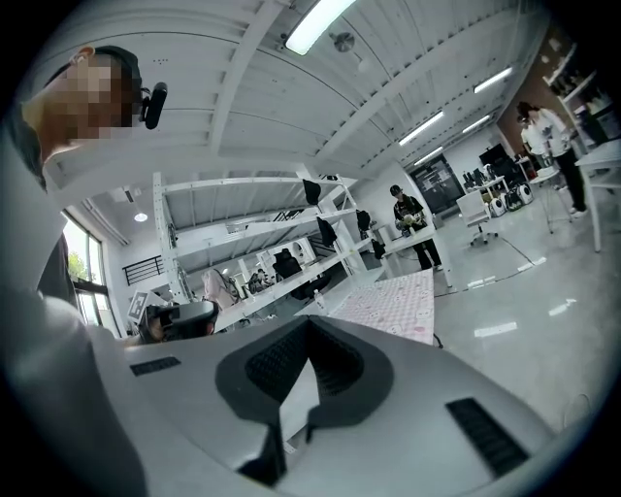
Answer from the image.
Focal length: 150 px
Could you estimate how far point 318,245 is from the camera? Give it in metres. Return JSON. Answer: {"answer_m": 4.66}
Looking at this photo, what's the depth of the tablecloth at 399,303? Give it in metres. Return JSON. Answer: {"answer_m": 0.75}
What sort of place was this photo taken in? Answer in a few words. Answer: An indoor workshop or lab
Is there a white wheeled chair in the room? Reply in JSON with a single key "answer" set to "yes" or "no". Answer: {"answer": "yes"}
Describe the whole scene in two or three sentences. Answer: A fisheye view from a gripper, whose grey body and dark jaws fill the foreground, shows a bright room with a white ceiling and a shiny floor. A person with a blurred face leans in at the upper left, and two more people stand at tables further back. White shelving, a table with a pink patterned cover and a white chair are also in view.
